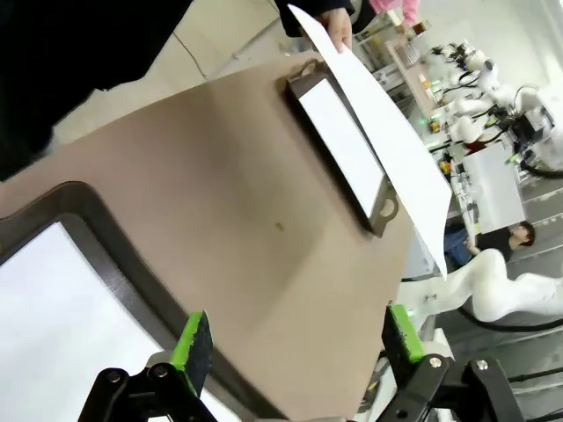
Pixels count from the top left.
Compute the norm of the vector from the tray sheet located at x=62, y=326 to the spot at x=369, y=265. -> 0.571m
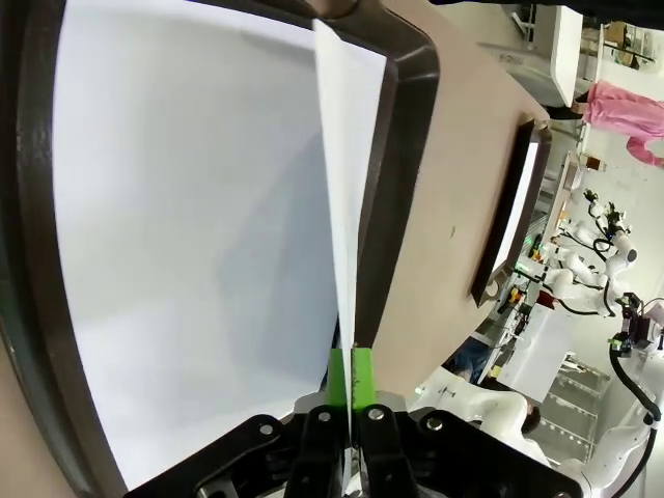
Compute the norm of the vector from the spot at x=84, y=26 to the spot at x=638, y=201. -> 5.941m
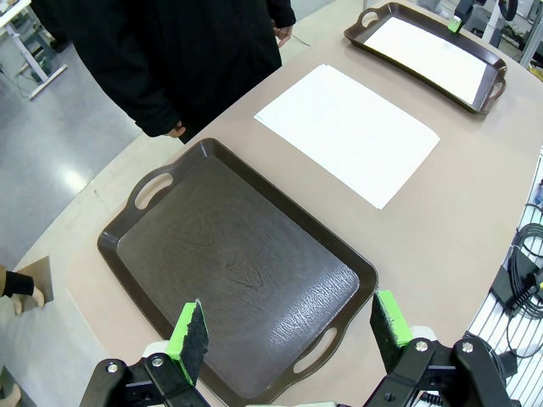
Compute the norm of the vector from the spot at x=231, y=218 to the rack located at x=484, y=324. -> 0.568m
